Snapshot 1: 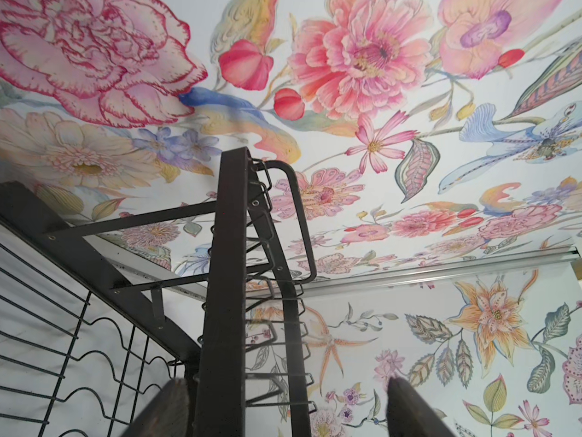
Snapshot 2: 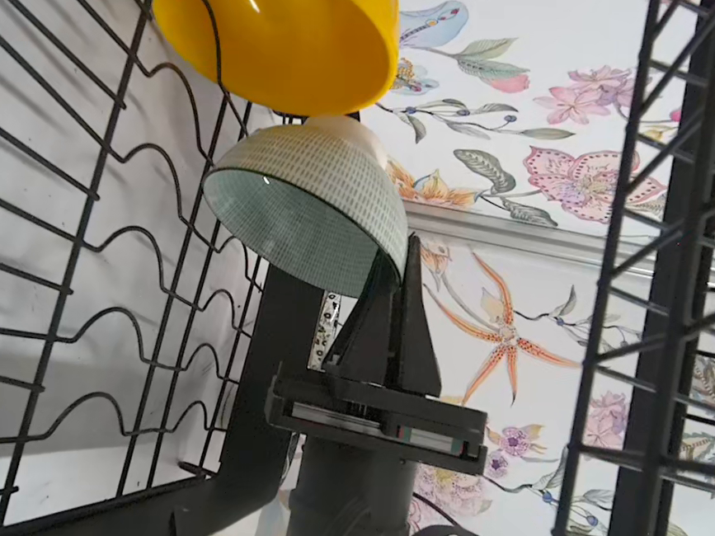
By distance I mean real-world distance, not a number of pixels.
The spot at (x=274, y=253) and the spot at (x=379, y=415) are 12cm apart.
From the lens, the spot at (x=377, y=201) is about 26cm away.
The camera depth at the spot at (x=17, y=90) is 16cm.
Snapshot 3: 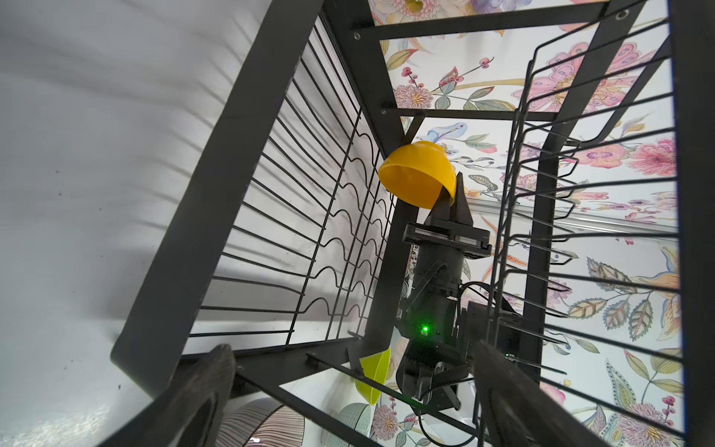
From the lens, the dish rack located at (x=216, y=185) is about 14cm away.
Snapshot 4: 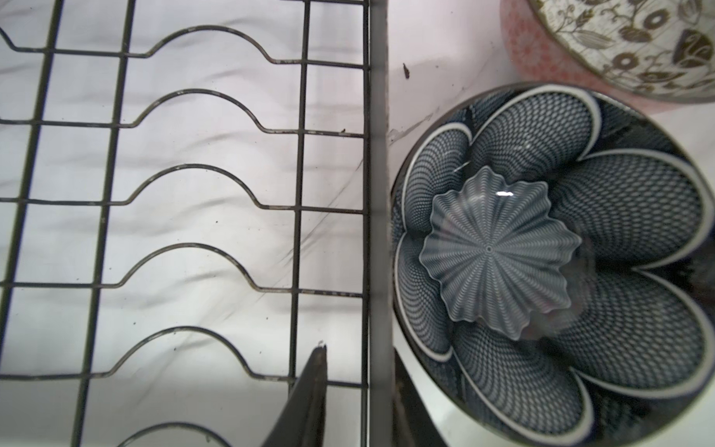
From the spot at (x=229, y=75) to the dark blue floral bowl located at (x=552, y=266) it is 20cm.
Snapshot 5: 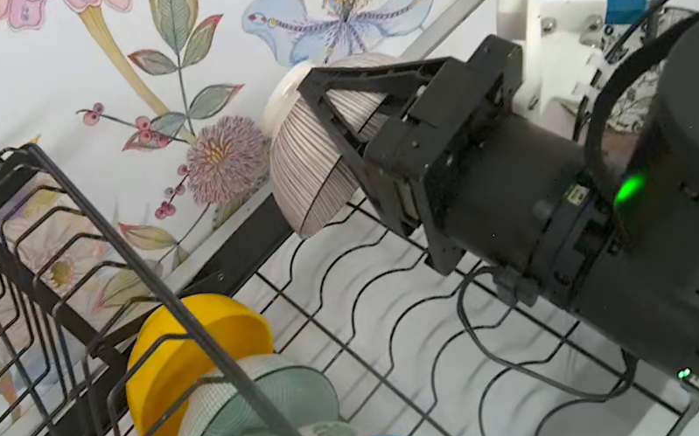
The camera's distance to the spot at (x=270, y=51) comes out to 54cm.
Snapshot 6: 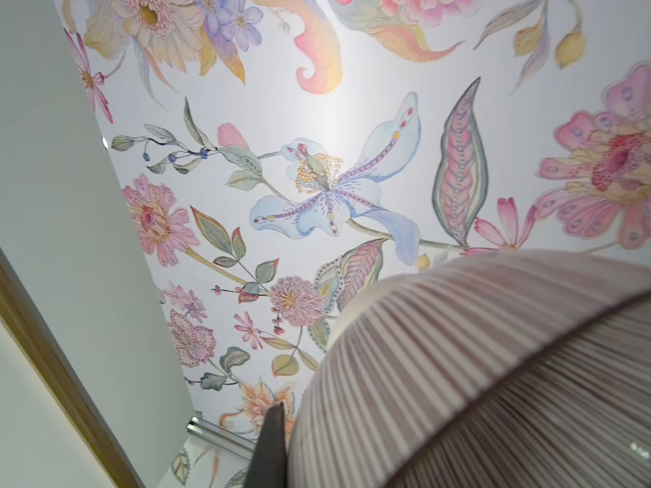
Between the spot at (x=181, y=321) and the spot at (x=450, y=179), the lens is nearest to the spot at (x=450, y=179).
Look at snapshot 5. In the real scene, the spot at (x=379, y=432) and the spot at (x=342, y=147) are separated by 19cm, point to point.
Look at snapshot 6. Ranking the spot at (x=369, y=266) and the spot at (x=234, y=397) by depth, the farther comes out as the spot at (x=234, y=397).
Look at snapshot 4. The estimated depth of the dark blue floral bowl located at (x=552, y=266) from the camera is 13cm.
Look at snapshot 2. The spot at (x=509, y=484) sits 79cm from the camera.
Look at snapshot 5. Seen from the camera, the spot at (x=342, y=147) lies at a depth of 30cm.
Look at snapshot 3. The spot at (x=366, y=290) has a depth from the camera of 46cm.
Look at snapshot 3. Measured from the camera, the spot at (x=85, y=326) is 13cm away.
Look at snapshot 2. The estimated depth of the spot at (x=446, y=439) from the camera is 25cm.
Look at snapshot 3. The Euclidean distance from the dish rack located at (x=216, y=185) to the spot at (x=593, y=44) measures 27cm.
